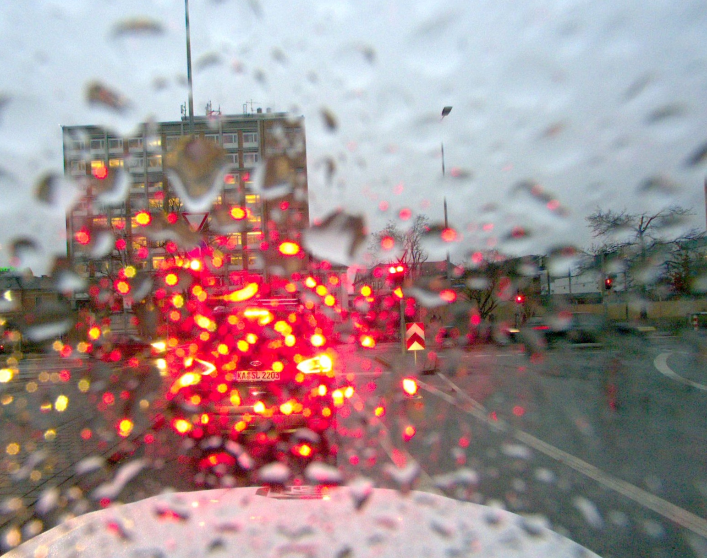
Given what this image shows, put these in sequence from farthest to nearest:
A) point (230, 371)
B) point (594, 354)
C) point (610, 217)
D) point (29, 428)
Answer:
point (610, 217) > point (594, 354) > point (29, 428) > point (230, 371)

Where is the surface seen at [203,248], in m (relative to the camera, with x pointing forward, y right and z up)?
(12.36, -4.35, 0.87)

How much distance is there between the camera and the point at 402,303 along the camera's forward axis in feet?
42.3

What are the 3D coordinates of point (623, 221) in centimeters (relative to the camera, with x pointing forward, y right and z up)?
(5089, 2694, 557)

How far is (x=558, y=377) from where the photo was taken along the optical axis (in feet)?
37.1

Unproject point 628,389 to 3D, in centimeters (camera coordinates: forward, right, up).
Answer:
(931, 519, -214)

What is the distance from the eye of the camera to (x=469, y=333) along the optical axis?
1252 centimetres

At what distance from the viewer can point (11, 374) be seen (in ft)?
23.7

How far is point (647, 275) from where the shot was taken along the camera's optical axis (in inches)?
1893

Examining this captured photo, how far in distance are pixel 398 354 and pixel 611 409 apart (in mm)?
5879

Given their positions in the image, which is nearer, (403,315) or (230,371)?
(230,371)

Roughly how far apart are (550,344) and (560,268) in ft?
228

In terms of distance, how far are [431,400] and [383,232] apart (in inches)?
188

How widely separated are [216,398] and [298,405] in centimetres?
88

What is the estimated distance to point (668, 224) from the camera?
50.5 m

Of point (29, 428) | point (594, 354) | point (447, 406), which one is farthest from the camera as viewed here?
point (594, 354)

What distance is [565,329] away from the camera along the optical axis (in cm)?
1888

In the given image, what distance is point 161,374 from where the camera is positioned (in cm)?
1174

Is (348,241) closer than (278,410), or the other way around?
(278,410)

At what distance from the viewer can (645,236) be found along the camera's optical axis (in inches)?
2038

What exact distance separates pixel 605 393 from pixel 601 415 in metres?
1.97

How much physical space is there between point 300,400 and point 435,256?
11.9 m
